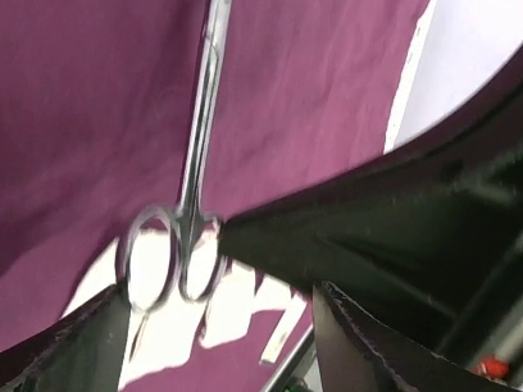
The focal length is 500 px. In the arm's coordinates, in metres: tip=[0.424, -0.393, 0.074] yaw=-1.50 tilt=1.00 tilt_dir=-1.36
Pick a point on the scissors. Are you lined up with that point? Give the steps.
Scissors: at (185, 220)
Spot straight below the gripper: (92, 217)
Offset right in the picture: about 0.010 m
Offset up in the picture: about 0.007 m
Picture right, in the arm's axes = (cos(yaw), sin(yaw)) = (cos(-1.50), sin(-1.50)) = (0.071, -0.997)
Picture up, in the arm's axes = (-sin(yaw), cos(yaw)) = (0.997, 0.071)
Move = offset right * picture right + offset up * picture up = 0.010 * (0.071, -0.997) + 0.007 * (0.997, 0.071) = (0.008, -0.009) m
Goal = tip + move = (0.424, -0.393) + (0.008, -0.009) = (0.432, -0.402) m
Distance to move = sqrt(0.008^2 + (-0.009)^2) = 0.012 m
Lined up (within 0.02 m)? 0.012 < 0.02, so yes
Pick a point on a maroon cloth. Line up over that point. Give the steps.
Maroon cloth: at (14, 28)
Spot straight below the gripper: (92, 217)
Offset right in the picture: about -0.009 m
Offset up in the picture: about 0.069 m
Picture right, in the arm's axes = (cos(yaw), sin(yaw)) = (cos(-1.50), sin(-1.50)) = (0.071, -0.997)
Picture up, in the arm's axes = (-sin(yaw), cos(yaw)) = (0.997, 0.071)
Move = offset right * picture right + offset up * picture up = -0.009 * (0.071, -0.997) + 0.069 * (0.997, 0.071) = (0.068, 0.014) m
Goal = tip + move = (0.424, -0.393) + (0.068, 0.014) = (0.492, -0.379) m
Distance to move = sqrt(0.068^2 + 0.014^2) = 0.069 m
Lined up to begin with (within 0.02 m)? 0.069 >= 0.02, so no
